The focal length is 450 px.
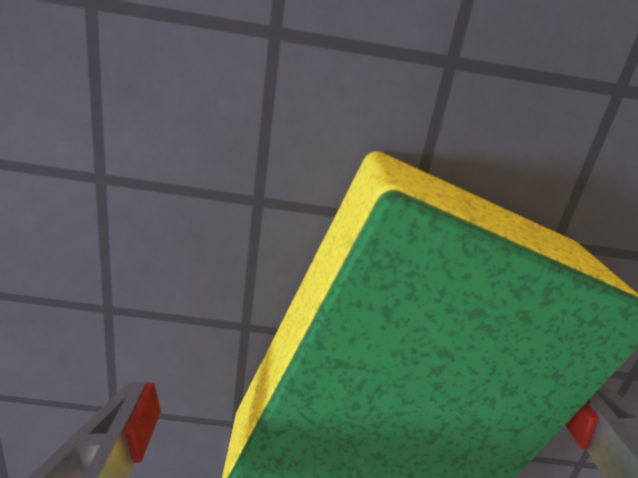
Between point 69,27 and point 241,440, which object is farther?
point 241,440

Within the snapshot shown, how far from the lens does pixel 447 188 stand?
4.47 inches

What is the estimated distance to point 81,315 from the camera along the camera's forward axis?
5.61 inches

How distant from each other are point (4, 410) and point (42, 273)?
0.205 ft

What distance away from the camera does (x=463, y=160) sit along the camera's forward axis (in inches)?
4.74

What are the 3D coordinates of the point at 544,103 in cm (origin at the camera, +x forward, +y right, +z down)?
(11.4, 5.7, -3.4)

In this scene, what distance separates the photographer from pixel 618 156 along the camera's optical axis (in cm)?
12.0

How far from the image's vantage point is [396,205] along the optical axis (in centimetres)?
8.6

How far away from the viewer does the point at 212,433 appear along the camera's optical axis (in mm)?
164

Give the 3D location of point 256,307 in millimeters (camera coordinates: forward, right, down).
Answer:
(141, -19, 21)

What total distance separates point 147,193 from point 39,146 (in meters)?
0.03

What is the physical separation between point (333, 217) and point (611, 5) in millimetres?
83

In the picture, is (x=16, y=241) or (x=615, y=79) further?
(x=16, y=241)

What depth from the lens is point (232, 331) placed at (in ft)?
0.47

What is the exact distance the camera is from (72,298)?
5.50 inches

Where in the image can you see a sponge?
[431,341]

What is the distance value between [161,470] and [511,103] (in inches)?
6.85
